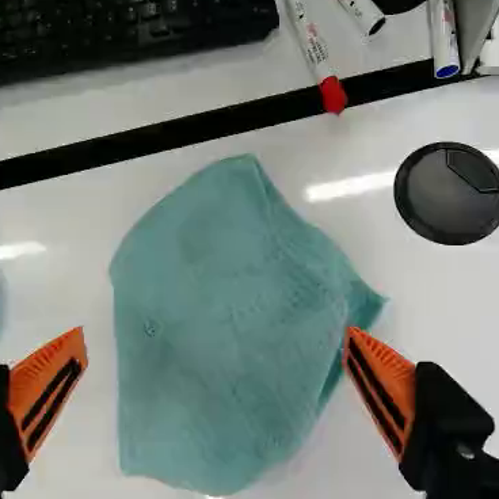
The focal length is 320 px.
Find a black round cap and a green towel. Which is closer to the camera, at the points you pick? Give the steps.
Black round cap: at (449, 189), depth ≈ 27.0 cm
Green towel: at (239, 298), depth ≈ 23.7 cm
Comparison: 23.7 < 27.0
Answer: green towel
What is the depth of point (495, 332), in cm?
25.4
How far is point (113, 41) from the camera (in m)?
0.286
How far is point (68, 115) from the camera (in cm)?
31.0
